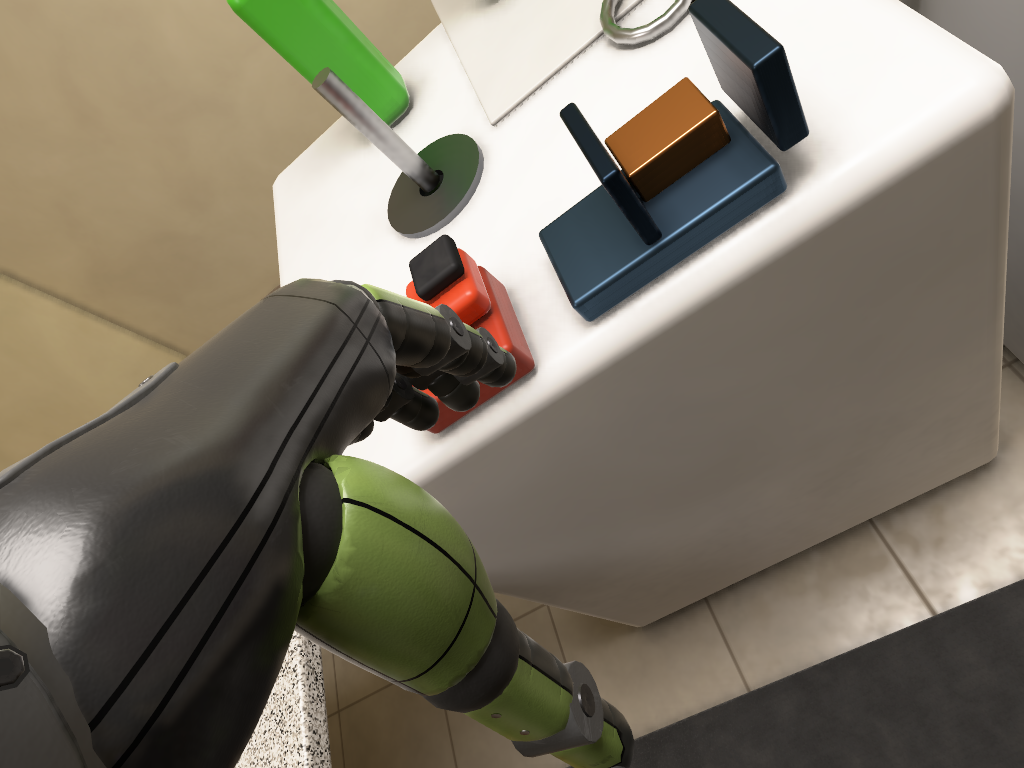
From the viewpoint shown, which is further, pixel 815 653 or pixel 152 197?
pixel 152 197

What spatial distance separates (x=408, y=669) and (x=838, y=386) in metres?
0.755

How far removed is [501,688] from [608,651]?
1415mm

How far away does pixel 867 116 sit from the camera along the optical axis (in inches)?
19.96

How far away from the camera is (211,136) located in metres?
2.190

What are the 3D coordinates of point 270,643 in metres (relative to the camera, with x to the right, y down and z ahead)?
(-0.031, 0.033, 0.080)

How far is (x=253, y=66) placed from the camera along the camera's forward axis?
2.057 meters

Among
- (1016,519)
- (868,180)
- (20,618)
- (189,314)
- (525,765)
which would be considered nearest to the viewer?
(20,618)

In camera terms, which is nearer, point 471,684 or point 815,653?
point 471,684

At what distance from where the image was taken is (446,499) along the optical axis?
69.6 centimetres

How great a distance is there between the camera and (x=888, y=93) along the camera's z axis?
50.4 cm

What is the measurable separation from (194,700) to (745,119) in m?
0.626

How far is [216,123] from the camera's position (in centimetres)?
216.1

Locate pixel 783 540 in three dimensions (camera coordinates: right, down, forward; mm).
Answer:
(495, 285, 1156)

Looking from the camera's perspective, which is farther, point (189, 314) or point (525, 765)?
point (189, 314)

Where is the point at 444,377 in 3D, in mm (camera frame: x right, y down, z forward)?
(-23, -2, 219)

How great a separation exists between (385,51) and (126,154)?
94.9cm

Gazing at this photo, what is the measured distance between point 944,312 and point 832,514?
0.544 metres

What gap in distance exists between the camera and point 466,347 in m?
0.183

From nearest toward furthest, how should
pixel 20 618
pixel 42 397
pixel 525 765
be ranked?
pixel 20 618 < pixel 525 765 < pixel 42 397

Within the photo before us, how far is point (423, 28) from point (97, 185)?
1255 millimetres

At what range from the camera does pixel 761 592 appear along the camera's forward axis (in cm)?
128.4

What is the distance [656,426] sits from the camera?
0.699 m
